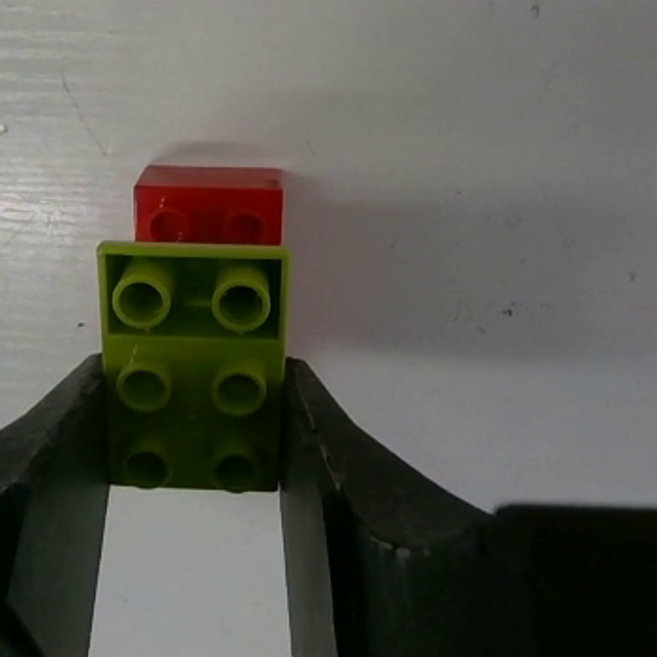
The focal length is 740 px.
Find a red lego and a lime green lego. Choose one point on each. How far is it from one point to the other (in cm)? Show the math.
Red lego: at (209, 203), depth ≈ 15.1 cm
Lime green lego: at (194, 305), depth ≈ 13.7 cm
Offset in the image plane ≈ 2.0 cm
Depth offset = 15.1 − 13.7 = 1.4 cm
Straight-line distance = √(offset in the image plane² + depth offset²) = √(2.0² + 1.4²) = 2.4 cm
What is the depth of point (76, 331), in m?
0.186
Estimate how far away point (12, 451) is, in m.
0.095
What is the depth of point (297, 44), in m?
0.157
